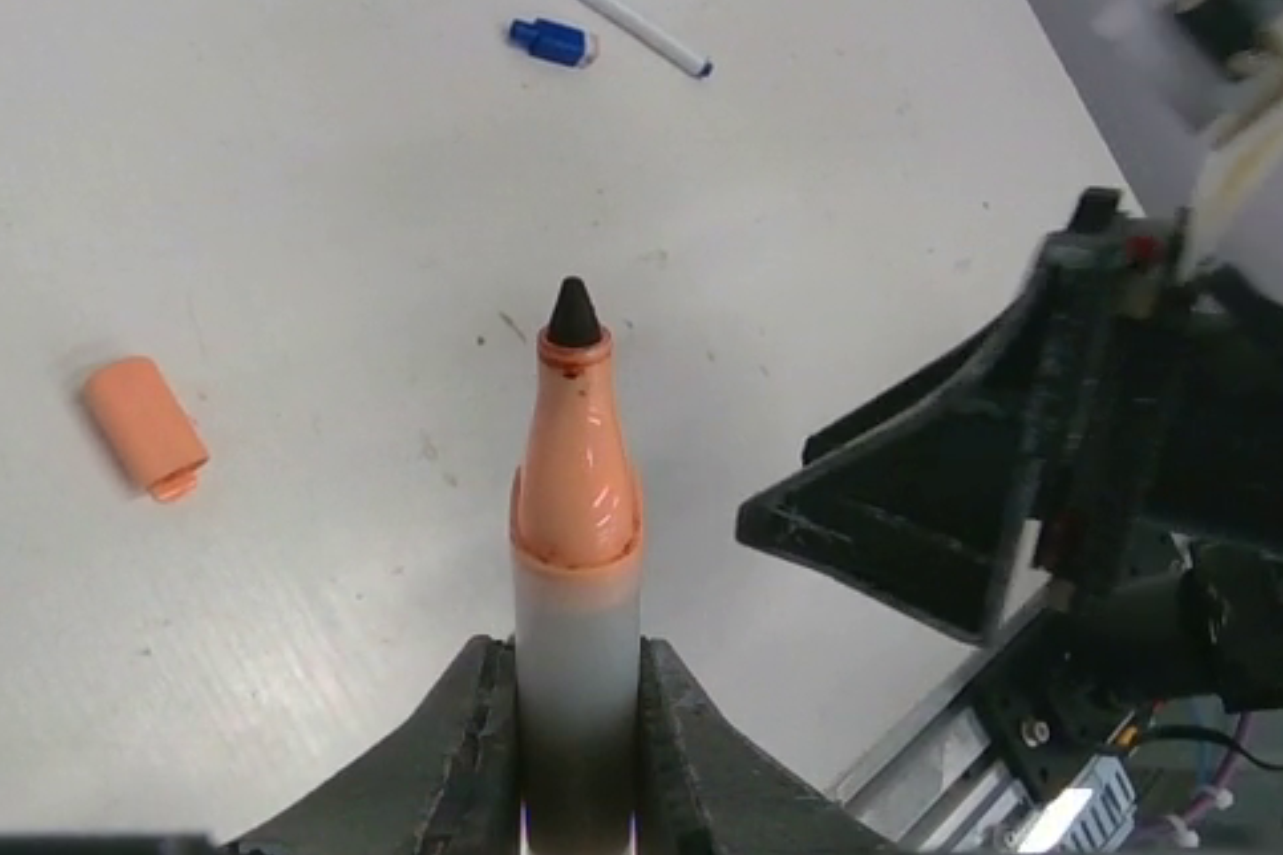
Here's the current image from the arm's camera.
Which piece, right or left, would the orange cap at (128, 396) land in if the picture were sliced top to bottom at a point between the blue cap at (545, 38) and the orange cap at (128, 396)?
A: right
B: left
B
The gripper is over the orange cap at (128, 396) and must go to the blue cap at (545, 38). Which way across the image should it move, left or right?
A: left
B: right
B
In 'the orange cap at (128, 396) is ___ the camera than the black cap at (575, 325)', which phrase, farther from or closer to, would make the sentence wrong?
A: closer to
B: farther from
A
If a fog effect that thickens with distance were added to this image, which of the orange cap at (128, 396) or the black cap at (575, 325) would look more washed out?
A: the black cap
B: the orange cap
B
